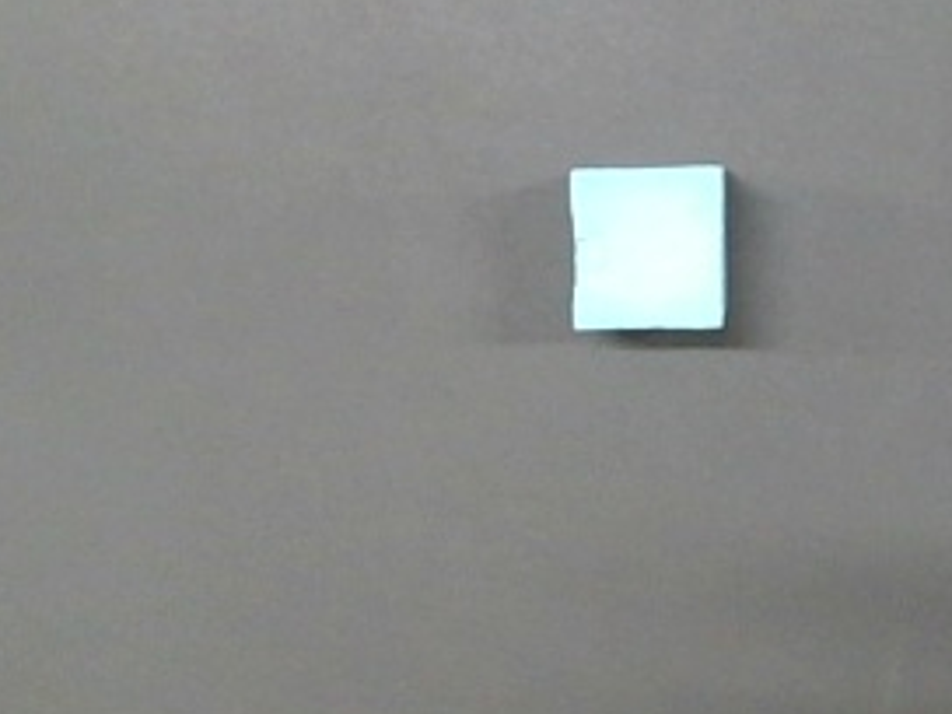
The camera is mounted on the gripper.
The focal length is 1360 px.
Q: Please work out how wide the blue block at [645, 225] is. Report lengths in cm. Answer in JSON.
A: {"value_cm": 5.7}
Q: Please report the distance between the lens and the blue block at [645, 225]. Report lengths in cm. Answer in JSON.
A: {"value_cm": 52.4}
